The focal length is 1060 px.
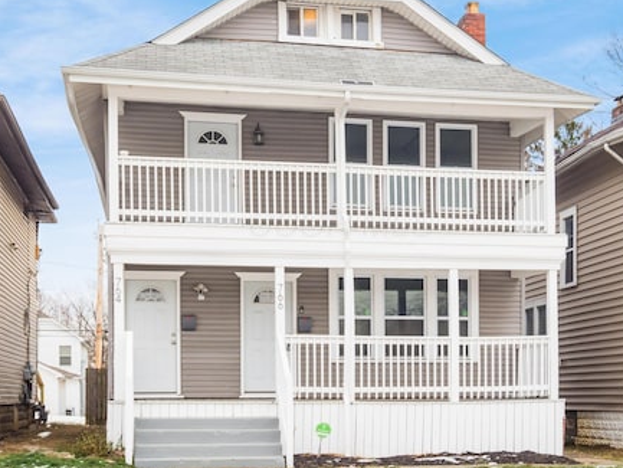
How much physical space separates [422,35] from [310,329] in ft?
19.2

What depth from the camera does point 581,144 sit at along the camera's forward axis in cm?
2081

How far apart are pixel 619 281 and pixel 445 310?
333 cm

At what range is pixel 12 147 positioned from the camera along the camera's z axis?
19741 mm

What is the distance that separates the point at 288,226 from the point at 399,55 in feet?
15.1

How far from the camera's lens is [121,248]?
1548 cm

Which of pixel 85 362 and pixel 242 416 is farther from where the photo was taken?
pixel 85 362

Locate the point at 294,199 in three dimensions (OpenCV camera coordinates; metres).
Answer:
(-0.29, -0.58, 17.71)

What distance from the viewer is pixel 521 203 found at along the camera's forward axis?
1691cm

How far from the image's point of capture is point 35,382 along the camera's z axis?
90.3 feet

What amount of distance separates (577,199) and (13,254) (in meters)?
12.1

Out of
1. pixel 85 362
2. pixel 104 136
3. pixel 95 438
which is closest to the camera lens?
pixel 95 438

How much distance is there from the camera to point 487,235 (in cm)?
1620

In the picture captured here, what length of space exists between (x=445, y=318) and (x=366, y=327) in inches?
53.5

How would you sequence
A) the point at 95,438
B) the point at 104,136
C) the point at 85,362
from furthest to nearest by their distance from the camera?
the point at 85,362
the point at 104,136
the point at 95,438

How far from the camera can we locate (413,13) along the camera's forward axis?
748 inches

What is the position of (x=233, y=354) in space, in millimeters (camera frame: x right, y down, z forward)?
(-1275, 1986, 17423)

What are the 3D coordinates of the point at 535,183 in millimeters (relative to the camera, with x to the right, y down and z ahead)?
(3619, -812, 16929)

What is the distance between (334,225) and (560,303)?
629cm

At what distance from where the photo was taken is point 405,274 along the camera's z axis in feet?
58.3

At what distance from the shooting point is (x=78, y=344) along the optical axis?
53093 mm

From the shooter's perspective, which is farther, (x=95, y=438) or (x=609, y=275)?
(x=609, y=275)
